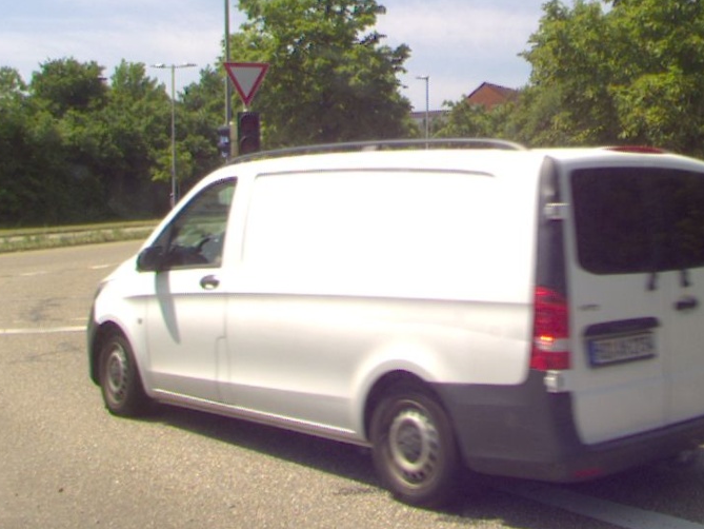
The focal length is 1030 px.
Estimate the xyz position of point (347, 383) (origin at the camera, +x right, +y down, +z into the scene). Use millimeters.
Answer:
(-15, 619, 5715)

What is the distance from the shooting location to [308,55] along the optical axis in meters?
27.9

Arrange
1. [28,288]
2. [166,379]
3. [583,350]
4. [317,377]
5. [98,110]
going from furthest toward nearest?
1. [98,110]
2. [28,288]
3. [166,379]
4. [317,377]
5. [583,350]

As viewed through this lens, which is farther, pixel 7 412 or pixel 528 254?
pixel 7 412

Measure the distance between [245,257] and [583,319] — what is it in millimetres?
2556

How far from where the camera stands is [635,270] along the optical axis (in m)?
4.75

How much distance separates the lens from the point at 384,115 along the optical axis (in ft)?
90.5

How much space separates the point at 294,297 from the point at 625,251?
7.08ft

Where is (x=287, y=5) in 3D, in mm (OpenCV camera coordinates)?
(-1609, -6395, 26462)

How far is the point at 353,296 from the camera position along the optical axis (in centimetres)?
564

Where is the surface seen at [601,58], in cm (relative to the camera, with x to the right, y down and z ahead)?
(427, -338, 1725)

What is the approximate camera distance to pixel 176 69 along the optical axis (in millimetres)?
46183

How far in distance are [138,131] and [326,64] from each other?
172 feet

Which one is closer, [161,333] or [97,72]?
[161,333]

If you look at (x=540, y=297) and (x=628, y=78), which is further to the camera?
(x=628, y=78)

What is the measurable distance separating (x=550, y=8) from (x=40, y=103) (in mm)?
49641

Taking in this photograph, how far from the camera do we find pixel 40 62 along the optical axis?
78108mm

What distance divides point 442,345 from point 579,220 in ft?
3.16

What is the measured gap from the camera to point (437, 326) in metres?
5.18

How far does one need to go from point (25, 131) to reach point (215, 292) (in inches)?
2597

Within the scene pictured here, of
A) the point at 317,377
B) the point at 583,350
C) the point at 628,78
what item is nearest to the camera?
the point at 583,350

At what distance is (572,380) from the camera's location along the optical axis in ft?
15.2

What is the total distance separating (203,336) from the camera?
6.82 metres
